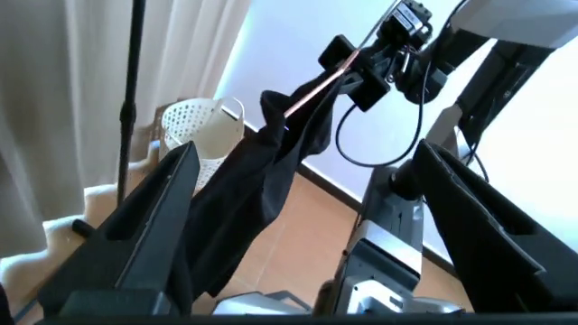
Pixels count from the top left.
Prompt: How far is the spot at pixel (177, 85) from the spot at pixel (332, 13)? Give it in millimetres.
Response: Looks like 743 millimetres.

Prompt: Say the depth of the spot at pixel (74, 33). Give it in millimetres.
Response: Its depth is about 615 millimetres.

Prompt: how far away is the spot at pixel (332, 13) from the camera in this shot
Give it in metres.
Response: Somewhere near 1.269 metres.

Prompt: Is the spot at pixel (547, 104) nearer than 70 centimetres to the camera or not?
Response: nope

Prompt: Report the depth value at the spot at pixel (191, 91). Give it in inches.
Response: It's 57.1 inches away.

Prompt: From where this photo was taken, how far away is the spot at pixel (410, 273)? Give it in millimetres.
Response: Its depth is about 582 millimetres.

